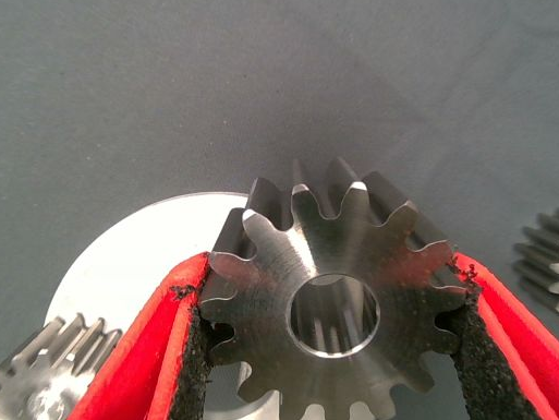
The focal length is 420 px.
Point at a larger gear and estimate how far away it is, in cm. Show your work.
Location: (336, 247)
Endpoints: (222, 230), (420, 358)
Span in the image = sqrt((420 - 222)^2 + (358 - 230)^2) = 236 px
Actual span ≈ 4.4 cm
Distance = focal length * actual span / span in the image = 420 * 4.4 / 236 = 7.8 cm
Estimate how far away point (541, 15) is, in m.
0.172
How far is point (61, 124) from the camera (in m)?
0.162
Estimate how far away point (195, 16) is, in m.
0.163
